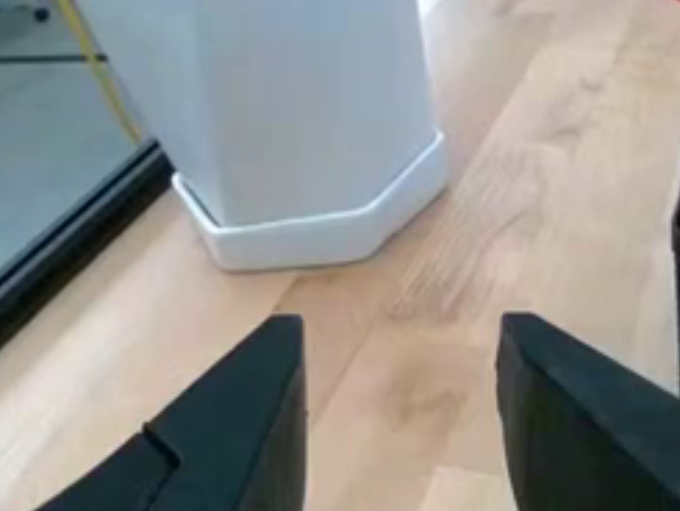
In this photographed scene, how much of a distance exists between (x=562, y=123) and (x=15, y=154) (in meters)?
2.56

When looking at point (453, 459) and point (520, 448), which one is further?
point (453, 459)

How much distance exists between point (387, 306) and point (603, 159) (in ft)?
0.44

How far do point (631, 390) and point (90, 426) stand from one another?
0.29 metres

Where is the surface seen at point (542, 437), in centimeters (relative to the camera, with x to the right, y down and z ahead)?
(2.0, 1.8, 9.1)

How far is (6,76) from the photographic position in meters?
3.39

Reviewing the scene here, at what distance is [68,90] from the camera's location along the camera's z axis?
313.6 cm

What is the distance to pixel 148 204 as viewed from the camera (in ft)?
1.57

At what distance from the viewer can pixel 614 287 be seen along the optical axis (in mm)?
345

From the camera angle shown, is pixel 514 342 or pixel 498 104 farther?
pixel 498 104

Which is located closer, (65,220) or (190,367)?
(190,367)

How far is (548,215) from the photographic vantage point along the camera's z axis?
0.39 m

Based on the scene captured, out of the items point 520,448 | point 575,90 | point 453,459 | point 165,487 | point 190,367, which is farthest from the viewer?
point 575,90

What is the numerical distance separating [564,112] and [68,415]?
285 millimetres

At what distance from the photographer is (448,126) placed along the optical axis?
48.3 centimetres

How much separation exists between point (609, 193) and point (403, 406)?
5.84 inches

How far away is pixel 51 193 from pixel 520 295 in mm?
2301

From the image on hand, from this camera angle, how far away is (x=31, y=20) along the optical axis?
396.7 centimetres

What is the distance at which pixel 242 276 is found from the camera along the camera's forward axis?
0.40 meters

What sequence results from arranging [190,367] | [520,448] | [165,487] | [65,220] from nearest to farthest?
[165,487]
[520,448]
[190,367]
[65,220]

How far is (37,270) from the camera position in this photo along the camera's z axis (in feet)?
1.38

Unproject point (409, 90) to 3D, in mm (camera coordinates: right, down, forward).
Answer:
(29, -71, 383)

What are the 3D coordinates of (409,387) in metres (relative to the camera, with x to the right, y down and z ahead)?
(0.024, 0.046, 0.324)
